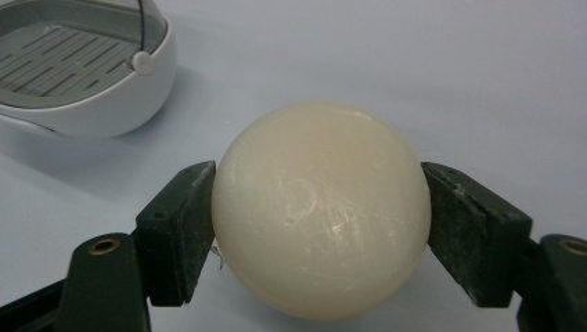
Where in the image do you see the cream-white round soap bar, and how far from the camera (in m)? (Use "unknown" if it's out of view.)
[319, 208], 0.076 meters

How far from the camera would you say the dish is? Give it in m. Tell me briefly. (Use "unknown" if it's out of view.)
0.152 meters.

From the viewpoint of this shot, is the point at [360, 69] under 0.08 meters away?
No.

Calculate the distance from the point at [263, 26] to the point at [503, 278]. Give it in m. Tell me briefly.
The distance is about 0.192 meters.

